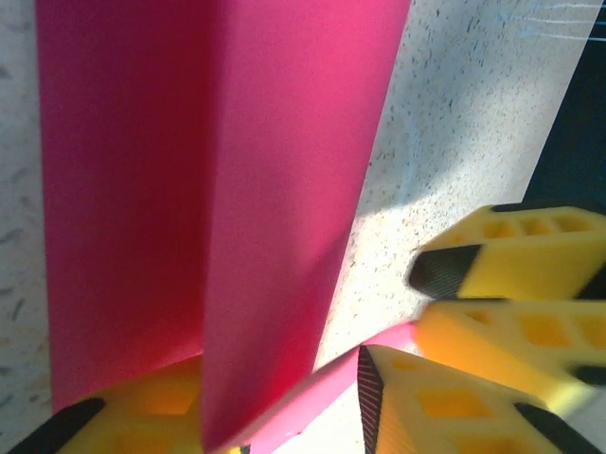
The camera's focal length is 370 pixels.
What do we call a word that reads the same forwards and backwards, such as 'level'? It is called a palindrome.
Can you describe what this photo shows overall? A close-up view looks past yellow gripper fingers with black tips toward a bright pink, folded-looking sheet of material. Beneath it is a pale, speckled surface, partly in shadow and partly brightly lit. A dark area fills the upper right corner.
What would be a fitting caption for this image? Yellow gripper fingers close to a bright pink folded sheet on a speckled surface.
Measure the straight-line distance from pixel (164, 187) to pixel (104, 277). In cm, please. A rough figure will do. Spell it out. two centimetres
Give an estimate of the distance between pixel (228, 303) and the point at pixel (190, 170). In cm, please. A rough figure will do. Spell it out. four centimetres
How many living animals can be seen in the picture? There are no animals in view.
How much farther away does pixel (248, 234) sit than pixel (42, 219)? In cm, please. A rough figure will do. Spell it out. three centimetres
